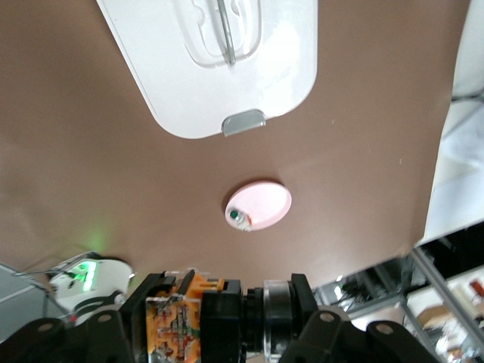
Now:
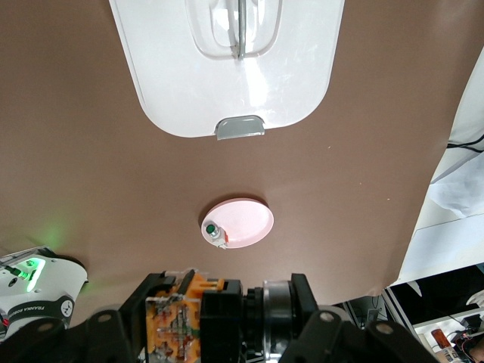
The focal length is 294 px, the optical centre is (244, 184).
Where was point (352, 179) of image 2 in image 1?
[361, 148]
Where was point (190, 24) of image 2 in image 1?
[184, 43]
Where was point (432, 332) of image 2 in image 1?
[470, 283]
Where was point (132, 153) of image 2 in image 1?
[153, 157]
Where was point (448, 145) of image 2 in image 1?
[453, 100]
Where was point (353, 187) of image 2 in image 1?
[363, 155]
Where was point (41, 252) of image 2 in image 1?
[89, 256]
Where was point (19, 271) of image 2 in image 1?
[74, 274]
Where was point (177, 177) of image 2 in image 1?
[196, 172]
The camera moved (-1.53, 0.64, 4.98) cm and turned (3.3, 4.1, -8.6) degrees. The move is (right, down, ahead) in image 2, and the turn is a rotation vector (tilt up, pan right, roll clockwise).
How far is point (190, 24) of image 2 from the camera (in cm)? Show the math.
Same point in image 1: (184, 43)
Lens distortion: small
Without the rotation = (184, 43) rotated by (-3.3, -4.1, 8.6) degrees = (184, 53)
Shift in y = 53 − 24 = 29 px
Pixels from centre = 53 − 184 = -131 px
Depth = (focal length × move down − pixels from centre × move ahead) / shift = (294 × 0.64 − (-131) × 4.98) / 29 = (188.16 − (-652.38)) / 29 = 840.54 / 29 = 29.0 cm
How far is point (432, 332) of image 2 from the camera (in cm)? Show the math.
Same point in image 1: (470, 283)
Lens distortion: small
Without the rotation = (470, 283) rotated by (-3.3, -4.1, 8.6) degrees = (425, 327)
Shift in x = 425 − 432 = -7 px, too small to triangulate
Estimated depth ≈ 181.9 cm
